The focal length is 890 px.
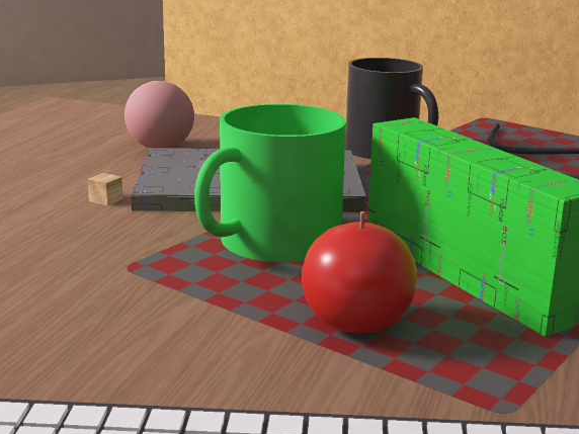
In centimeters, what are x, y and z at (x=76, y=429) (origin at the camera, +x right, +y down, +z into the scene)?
(-9.8, 9.8, 42.0)

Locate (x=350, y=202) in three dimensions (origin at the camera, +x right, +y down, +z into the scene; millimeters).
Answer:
(50, -12, 735)

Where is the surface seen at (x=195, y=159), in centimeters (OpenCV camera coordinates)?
(-8.5, -5.2, 81.8)

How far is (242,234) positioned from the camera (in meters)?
0.644

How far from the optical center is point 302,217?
63.1cm

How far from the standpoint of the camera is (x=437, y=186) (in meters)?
0.606

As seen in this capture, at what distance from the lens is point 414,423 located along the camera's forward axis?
1.398 ft

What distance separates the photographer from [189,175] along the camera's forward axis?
775 mm

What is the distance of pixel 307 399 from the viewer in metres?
0.476

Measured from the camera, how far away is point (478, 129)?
985 millimetres

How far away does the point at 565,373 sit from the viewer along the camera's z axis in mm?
502

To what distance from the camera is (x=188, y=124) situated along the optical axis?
87.0 centimetres
